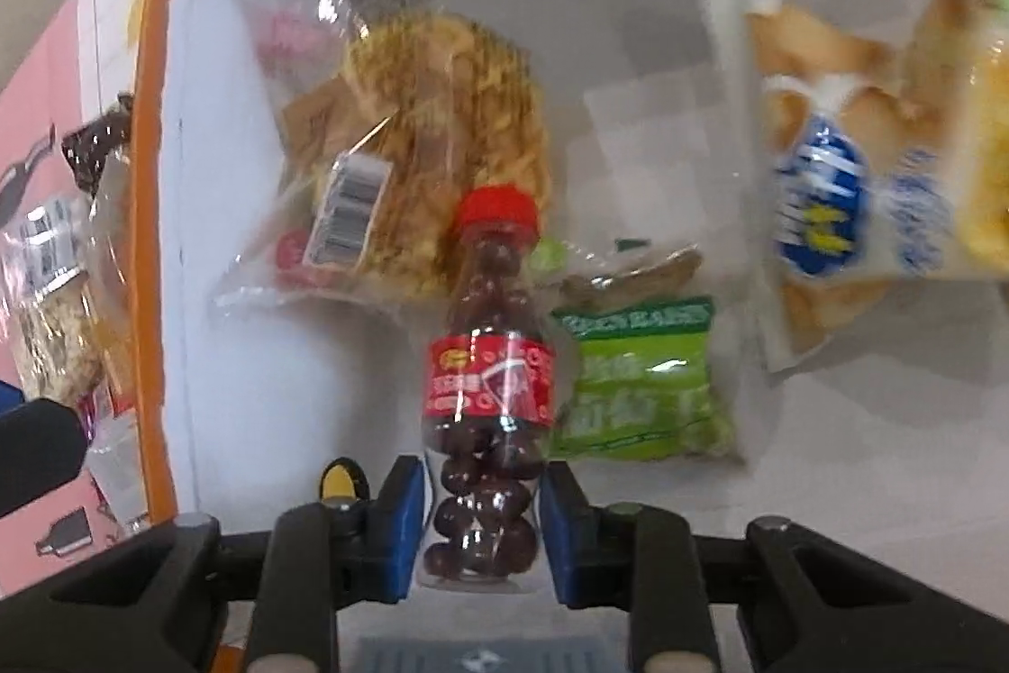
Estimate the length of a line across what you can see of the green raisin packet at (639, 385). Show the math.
Physical size ≈ 4.1 cm
Endpoints: (634, 305), (645, 460)
Size in the image = √((645 - 634)² + (460 - 305)²) = 155 px
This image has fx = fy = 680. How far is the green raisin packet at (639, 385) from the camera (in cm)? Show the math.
Depth = focal length · physical size / size in the image = 680 · 4.1 / 155 = 18.0 cm
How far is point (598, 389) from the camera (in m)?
0.171
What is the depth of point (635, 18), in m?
0.207
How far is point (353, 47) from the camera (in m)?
0.170
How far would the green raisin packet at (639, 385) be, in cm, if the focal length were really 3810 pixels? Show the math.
Depth = focal length · physical size / size in the image = 3810 · 4.1 / 155 = 100.8 cm
